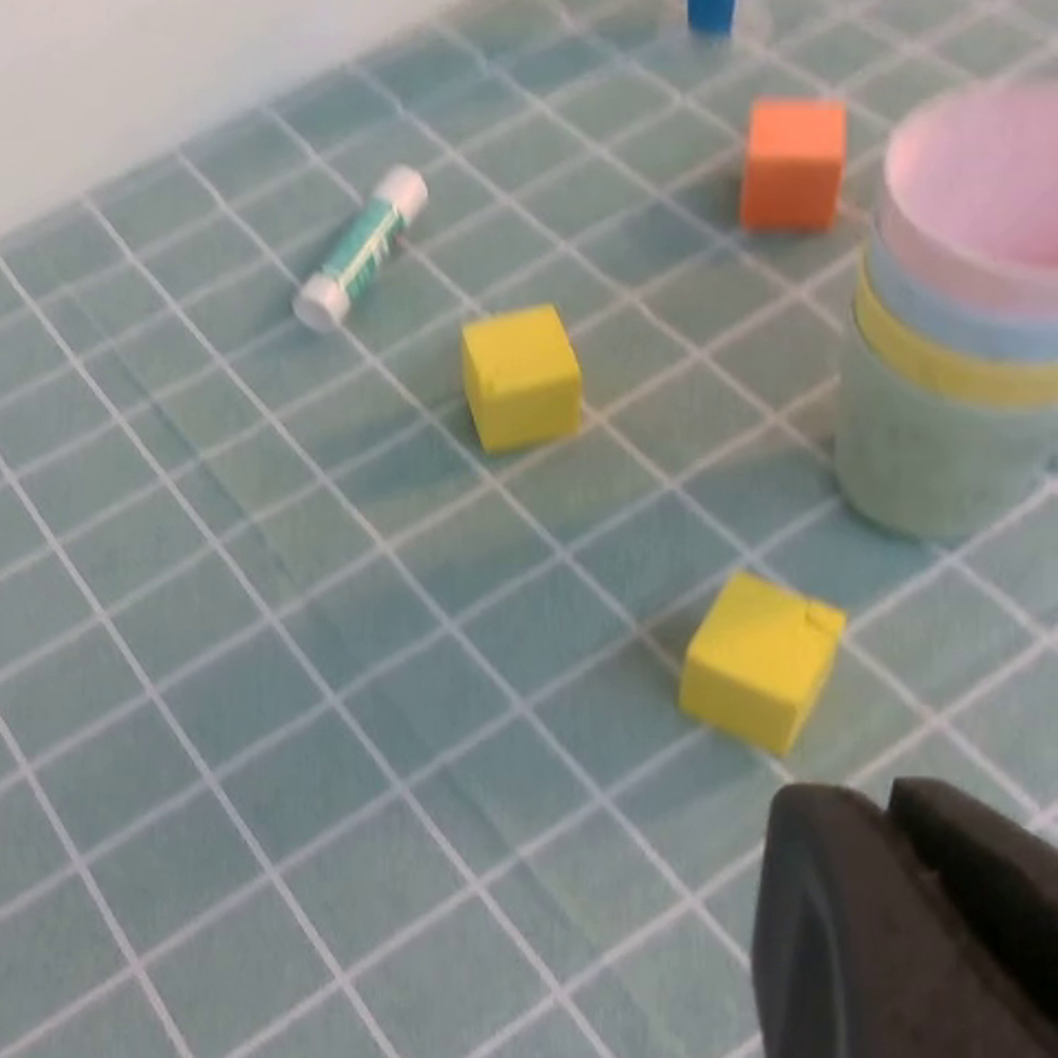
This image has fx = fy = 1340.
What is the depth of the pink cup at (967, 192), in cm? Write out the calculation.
True size ≈ 6.0 cm
Edges: (967, 91), (967, 305)
Size in the image = 305 - 91 = 214 px
Distance from the camera = focal length * true size / size in the image = 1340 * 6.0 / 214 = 37.6 cm
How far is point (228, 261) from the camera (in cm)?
57.0
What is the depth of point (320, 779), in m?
0.424
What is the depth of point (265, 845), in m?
0.414
